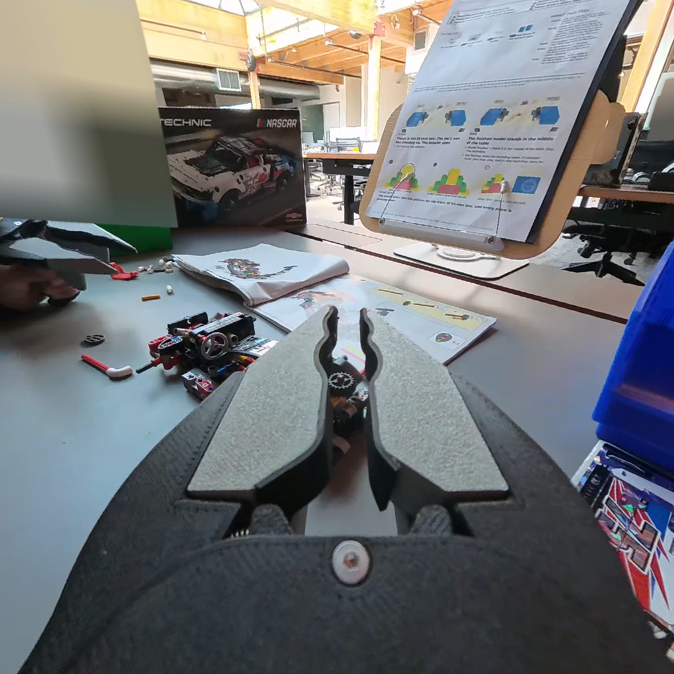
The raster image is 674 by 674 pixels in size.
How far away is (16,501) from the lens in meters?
0.206

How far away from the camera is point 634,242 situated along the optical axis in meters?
1.827

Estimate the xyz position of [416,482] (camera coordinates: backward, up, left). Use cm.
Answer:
(-6.5, -3.0, -1.6)

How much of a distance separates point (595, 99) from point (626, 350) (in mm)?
417

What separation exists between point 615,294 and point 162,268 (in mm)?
732

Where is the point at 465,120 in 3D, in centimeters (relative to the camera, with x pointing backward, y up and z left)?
(-51.0, 34.3, -20.5)

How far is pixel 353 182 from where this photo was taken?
2.727m

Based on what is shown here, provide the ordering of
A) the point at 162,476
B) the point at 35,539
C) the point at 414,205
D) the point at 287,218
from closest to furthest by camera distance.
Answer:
the point at 162,476 → the point at 35,539 → the point at 414,205 → the point at 287,218

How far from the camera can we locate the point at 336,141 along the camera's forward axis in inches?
190.44

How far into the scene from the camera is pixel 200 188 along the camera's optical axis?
833 millimetres

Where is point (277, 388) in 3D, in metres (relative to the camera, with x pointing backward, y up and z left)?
(-0.090, -0.015, 0.017)

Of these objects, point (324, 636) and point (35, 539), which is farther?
point (35, 539)

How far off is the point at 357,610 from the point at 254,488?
0.029 meters

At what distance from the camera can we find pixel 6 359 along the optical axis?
1.134ft

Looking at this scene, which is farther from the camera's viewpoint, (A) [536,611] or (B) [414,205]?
(B) [414,205]

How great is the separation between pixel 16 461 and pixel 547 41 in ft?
2.555

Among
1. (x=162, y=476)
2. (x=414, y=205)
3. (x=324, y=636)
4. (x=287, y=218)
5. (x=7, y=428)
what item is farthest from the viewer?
(x=287, y=218)

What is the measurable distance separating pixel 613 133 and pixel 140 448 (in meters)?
1.332

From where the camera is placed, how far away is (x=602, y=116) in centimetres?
40.8

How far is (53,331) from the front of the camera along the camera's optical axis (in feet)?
1.305

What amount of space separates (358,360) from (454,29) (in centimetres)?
63.6

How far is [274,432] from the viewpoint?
0.076 m

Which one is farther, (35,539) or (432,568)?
(35,539)
